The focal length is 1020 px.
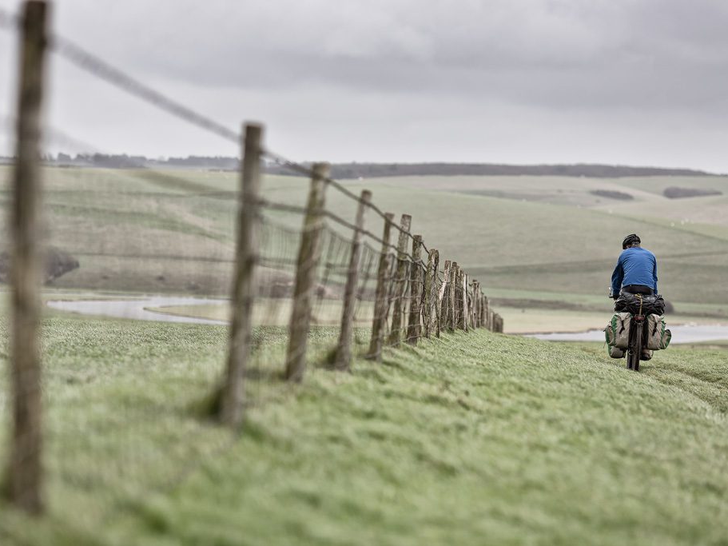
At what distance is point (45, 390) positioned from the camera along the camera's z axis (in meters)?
9.29

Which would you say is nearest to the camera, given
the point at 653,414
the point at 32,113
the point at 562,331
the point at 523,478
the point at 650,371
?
the point at 32,113

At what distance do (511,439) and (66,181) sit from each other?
4.26m

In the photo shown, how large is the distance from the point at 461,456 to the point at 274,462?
1.81 metres

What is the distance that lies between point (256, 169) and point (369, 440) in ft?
7.06

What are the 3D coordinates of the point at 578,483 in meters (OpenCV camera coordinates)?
(1.59, 1.56, 7.62)

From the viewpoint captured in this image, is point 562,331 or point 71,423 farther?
point 562,331

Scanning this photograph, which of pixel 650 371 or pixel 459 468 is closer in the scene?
pixel 459 468

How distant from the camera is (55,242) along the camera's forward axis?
979 cm

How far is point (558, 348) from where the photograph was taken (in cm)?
2716

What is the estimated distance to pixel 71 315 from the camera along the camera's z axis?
3824 centimetres

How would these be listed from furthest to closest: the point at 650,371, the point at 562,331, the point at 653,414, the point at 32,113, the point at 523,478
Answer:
the point at 562,331, the point at 650,371, the point at 653,414, the point at 523,478, the point at 32,113

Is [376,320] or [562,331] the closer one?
[376,320]

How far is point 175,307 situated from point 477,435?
44.8 metres

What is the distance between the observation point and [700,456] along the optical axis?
9.71 m

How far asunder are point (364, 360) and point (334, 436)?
4524mm

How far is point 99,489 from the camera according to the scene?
207 inches

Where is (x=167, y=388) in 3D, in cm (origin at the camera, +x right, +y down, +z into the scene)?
(-146, 86, 759)

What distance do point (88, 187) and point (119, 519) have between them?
3.14 meters

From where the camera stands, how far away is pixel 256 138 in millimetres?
7118

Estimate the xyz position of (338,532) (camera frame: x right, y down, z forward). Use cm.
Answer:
(-14, 139, 547)

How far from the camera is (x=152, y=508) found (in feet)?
17.0

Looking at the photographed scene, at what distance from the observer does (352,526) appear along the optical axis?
5718mm
